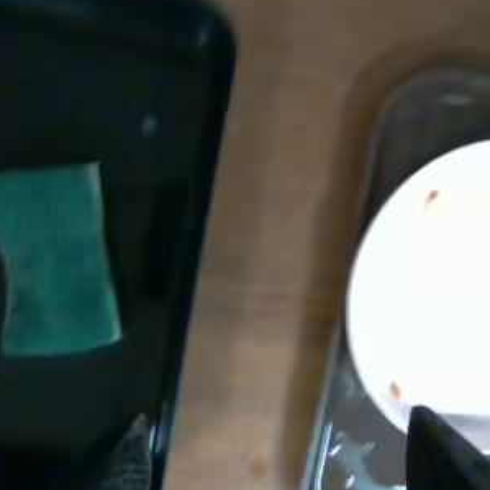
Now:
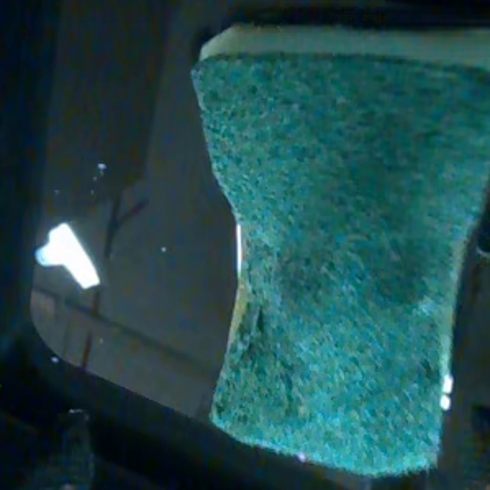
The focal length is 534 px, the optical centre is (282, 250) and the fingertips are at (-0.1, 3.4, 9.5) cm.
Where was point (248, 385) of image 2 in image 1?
[18, 320]
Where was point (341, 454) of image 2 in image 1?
[66, 341]
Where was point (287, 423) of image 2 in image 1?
[38, 331]
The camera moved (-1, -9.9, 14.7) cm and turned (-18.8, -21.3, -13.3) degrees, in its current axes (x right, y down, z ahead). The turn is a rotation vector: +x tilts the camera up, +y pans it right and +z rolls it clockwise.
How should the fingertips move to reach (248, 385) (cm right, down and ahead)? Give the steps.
Same point in image 1: (18, 320)
Lens distortion: small
Corrected for the turn = (18, 320) rotated by (18.8, 21.3, 13.3) degrees = (243, 108)
Shift in y = 108 − 385 = -277 px
Pixels from centre = 108 − 250 = -142 px
Depth = (focal length × move down − pixels from centre × move ahead) ÷ shift = (534 × (-9.9) − (-142) × 14.7) ÷ (-277) = (-5286.6 − (-2087.4)) ÷ (-277) = -3199.2 ÷ (-277) = 11.5 cm
Right of the camera = (x − centre x) × depth ÷ focal length = (248 − 282) × 11.5 ÷ 534 = -0.7 cm
Down from the camera = (y − centre y) × depth ÷ focal length = (385 − 250) × 11.5 ÷ 534 = 2.9 cm
Offset = (right, down, depth) − fingertips = (-0.7, 2.9, 11.5) − (-0.1, 3.4, 9.5) = (-0.6, -0.5, 2.0) cm
Would the fingertips close on that exact spot? no
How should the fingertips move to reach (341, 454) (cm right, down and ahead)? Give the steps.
Same point in image 1: (66, 341)
Lens distortion: small
Corrected for the turn = (66, 341) rotated by (18.8, 21.3, 13.3) degrees = (280, 137)
Shift in y = 137 − 454 = -317 px
Pixels from centre = 137 − 250 = -113 px
Depth = (focal length × move down − pixels from centre × move ahead) ÷ shift = (534 × (-9.9) − (-113) × 14.7) ÷ (-317) = (-5286.6 − (-1661.1)) ÷ (-317) = -3625.5 ÷ (-317) = 11.4 cm
Right of the camera = (x − centre x) × depth ÷ focal length = (341 − 282) × 11.4 ÷ 534 = 1.3 cm
Down from the camera = (y − centre y) × depth ÷ focal length = (454 − 250) × 11.4 ÷ 534 = 4.4 cm
Offset = (right, down, depth) − fingertips = (1.3, 4.4, 11.4) − (-0.1, 3.4, 9.5) = (1.4, 1.0, 1.9) cm
Would the fingertips close on that exact spot? no
